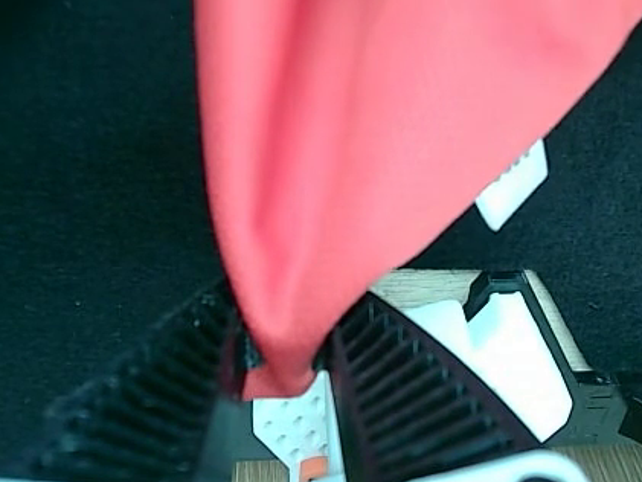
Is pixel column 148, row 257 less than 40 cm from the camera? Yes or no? yes
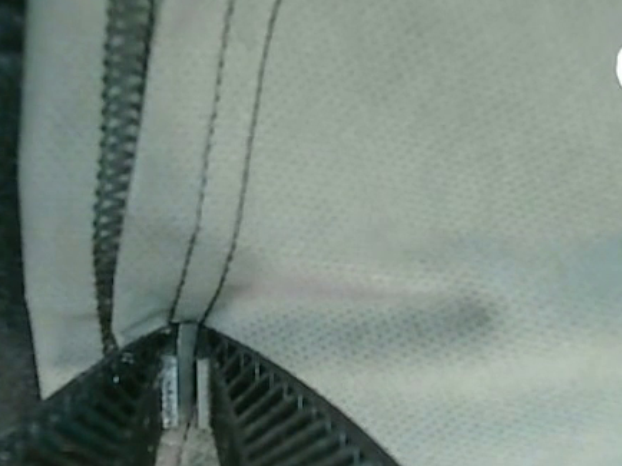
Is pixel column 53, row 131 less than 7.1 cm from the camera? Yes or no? no
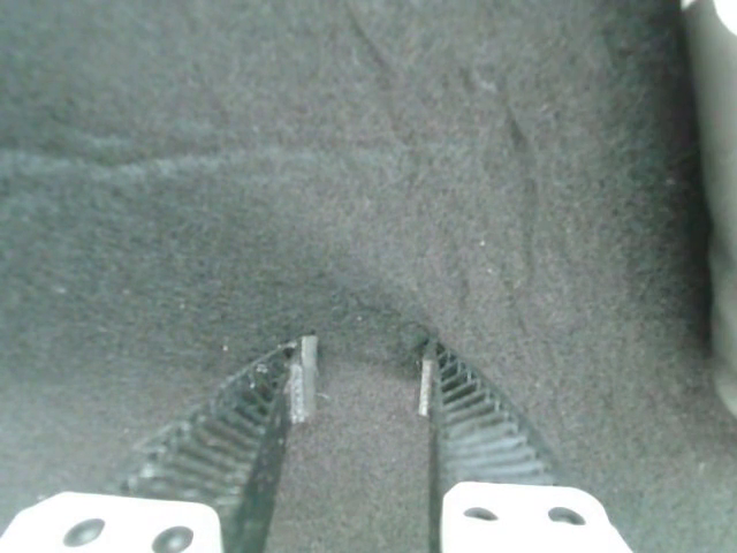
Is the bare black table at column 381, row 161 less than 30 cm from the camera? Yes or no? yes
